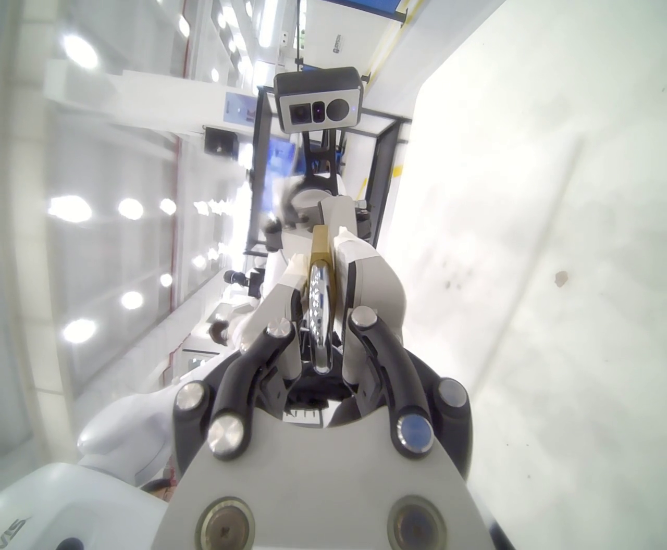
How far is the lock at (319, 297) from me, looking through this camera? -> Estimated at 10.7 cm.
which one closer to camera, pixel (156, 64) or pixel (235, 363)? -> Pixel (235, 363) is closer.
How distant is pixel (235, 363) from the lock at (319, 297)? -> Somewhere around 4.2 cm.
I want the depth gap: how far behind pixel (544, 152) is pixel (375, 78)? -> Pixel (375, 78) is 366.5 cm farther back.
What's the straight distance from pixel (125, 447) over to pixel (563, 508)? -> I'd say 53.3 cm.
the depth at pixel (563, 508)? -> Close to 17.0 cm.
